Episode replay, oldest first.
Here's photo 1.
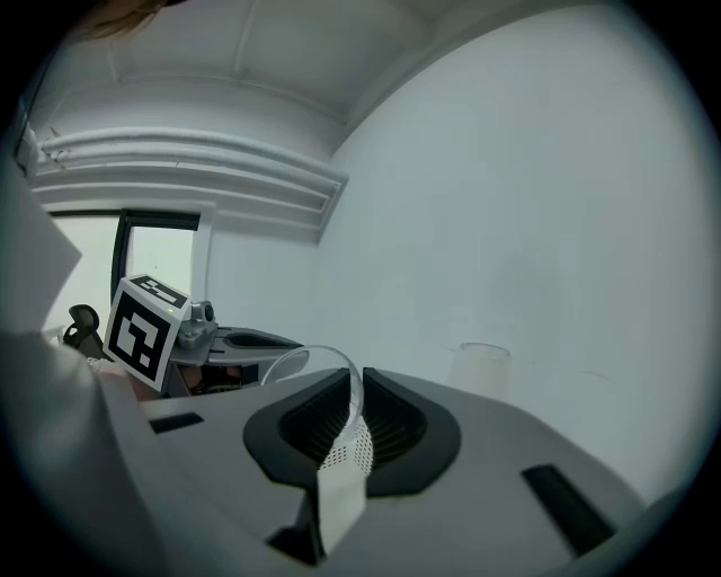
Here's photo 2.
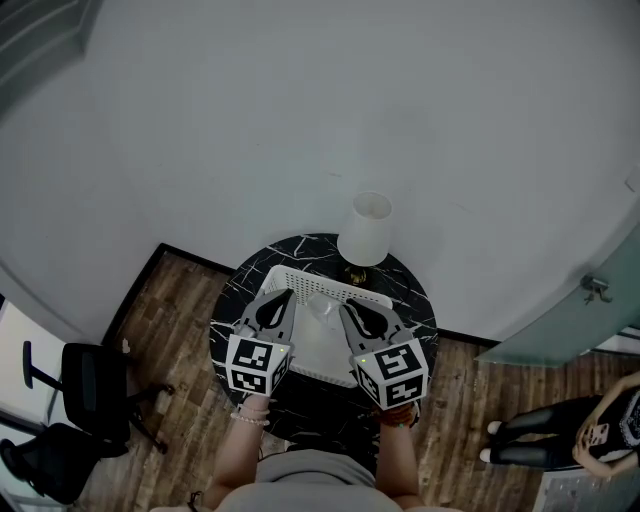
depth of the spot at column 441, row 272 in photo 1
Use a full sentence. Looking through the camera, the spot at column 441, row 272 in photo 1 is about 22.4 in away.
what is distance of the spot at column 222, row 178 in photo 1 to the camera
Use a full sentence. Measured from the camera, the spot at column 222, row 178 in photo 1 is 39.2 in away.
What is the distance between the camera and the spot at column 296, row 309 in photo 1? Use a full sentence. The spot at column 296, row 309 in photo 1 has a depth from the camera of 57.4 in.
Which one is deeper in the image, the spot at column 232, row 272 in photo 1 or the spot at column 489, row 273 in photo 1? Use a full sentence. Between the spot at column 232, row 272 in photo 1 and the spot at column 489, row 273 in photo 1, the one that lies farther from the camera is the spot at column 232, row 272 in photo 1.
